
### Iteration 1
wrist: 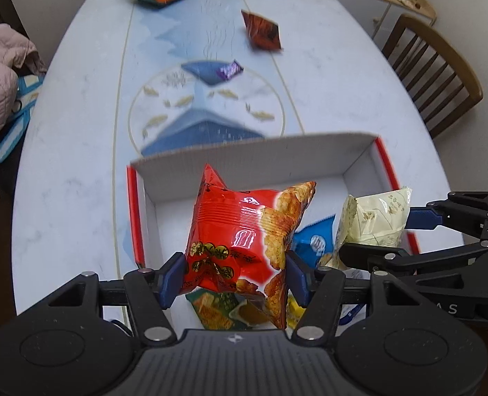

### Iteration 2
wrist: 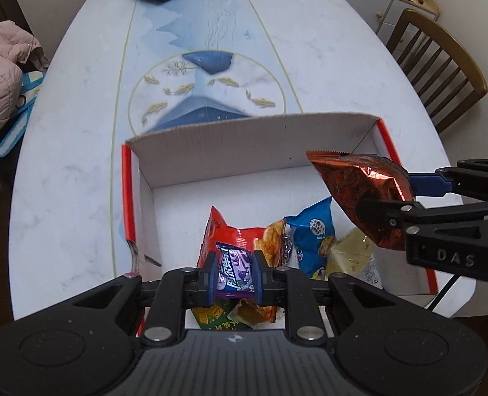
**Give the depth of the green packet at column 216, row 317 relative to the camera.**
about 25 cm

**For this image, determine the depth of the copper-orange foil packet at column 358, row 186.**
about 18 cm

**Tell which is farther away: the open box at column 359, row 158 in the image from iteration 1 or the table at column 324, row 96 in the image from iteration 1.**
the table

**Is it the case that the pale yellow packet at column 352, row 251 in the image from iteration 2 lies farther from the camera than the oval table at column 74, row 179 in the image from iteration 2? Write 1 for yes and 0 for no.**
0

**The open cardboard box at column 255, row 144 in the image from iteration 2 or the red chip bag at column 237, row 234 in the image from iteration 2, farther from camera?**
the open cardboard box

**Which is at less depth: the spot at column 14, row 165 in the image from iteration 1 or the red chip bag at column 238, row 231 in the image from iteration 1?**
the red chip bag at column 238, row 231 in the image from iteration 1

